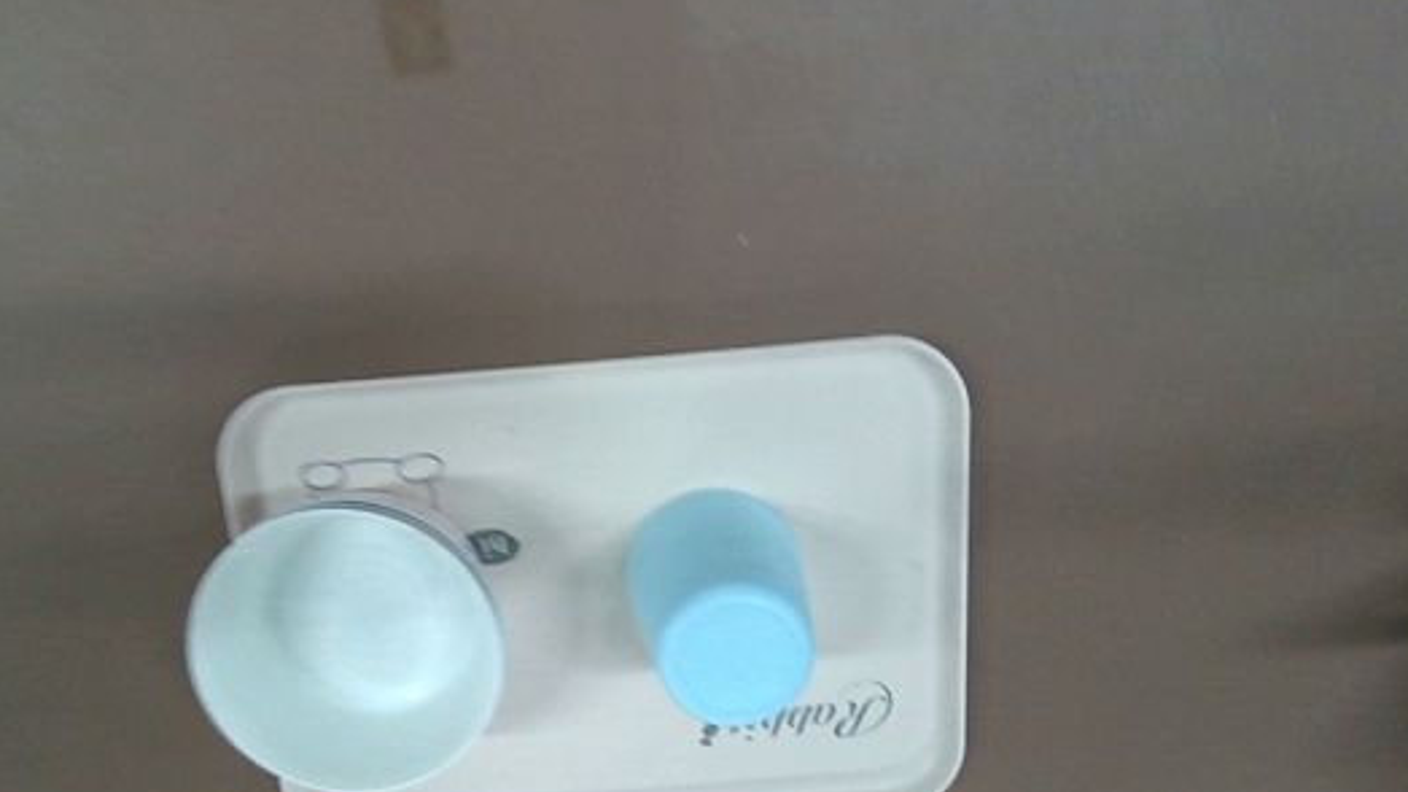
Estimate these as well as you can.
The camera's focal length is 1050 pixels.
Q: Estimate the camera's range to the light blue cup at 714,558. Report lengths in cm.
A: 38.0 cm.
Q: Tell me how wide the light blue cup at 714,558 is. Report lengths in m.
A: 0.060 m.
